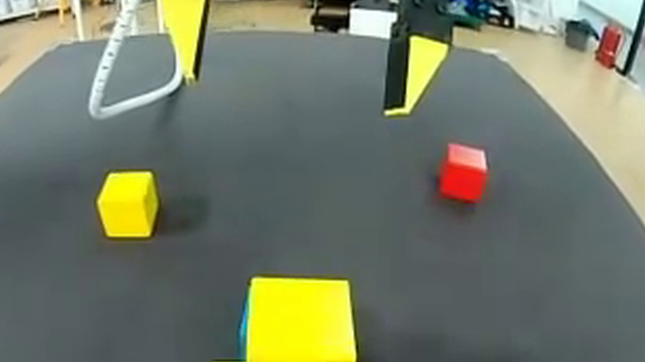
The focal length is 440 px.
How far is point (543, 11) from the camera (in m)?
3.545
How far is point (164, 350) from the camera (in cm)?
21.5
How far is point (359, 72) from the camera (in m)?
0.471
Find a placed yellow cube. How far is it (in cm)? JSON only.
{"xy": [298, 314], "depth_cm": 12.5}
